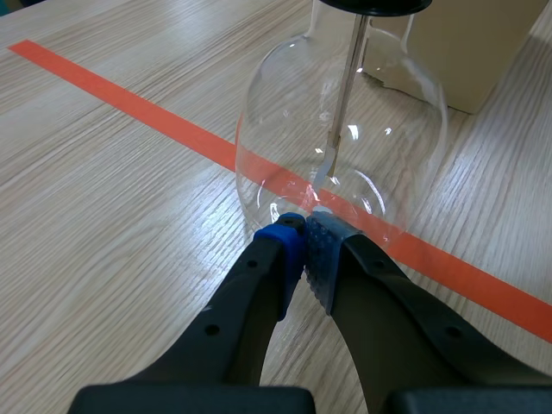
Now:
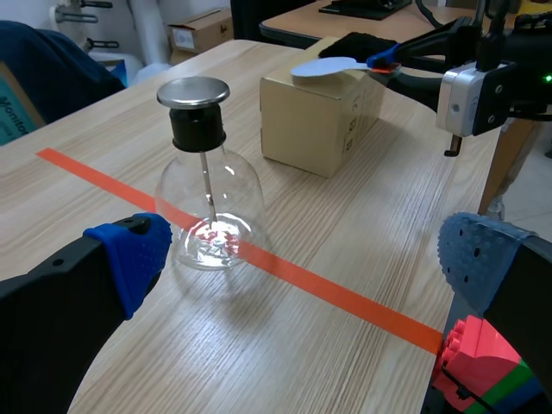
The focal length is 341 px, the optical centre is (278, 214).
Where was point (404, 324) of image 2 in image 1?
out of view
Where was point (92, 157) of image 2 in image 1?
[97, 58]
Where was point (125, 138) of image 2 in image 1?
[145, 33]
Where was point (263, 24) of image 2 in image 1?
out of view
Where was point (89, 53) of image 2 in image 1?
out of view
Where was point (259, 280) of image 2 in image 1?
hidden
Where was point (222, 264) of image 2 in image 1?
hidden
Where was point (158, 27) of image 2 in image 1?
out of view
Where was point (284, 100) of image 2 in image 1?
out of view
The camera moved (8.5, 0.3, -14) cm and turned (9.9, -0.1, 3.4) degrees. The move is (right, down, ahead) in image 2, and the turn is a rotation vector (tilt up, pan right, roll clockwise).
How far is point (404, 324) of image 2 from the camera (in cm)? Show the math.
Match in image 1: out of view, so can't triangulate
Depth by eye ~ 26.7 cm
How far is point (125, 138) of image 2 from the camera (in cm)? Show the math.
Match in image 1: (145, 33)
Lens distortion: small
With the camera's turn undone = (145, 33) rotated by (-9.9, 0.1, -3.4) degrees = (147, 110)
Shift in y = 110 - 138 = -28 px
Pixels from centre = 110 - 214 = -104 px
Depth = (focal length * move down - pixels from centre * move ahead) / shift = (341 * 0.3 - (-104) * (-14)) / (-28) = (102.3 - 1456) / (-28) = -1353.7 / (-28) = 48.3 cm
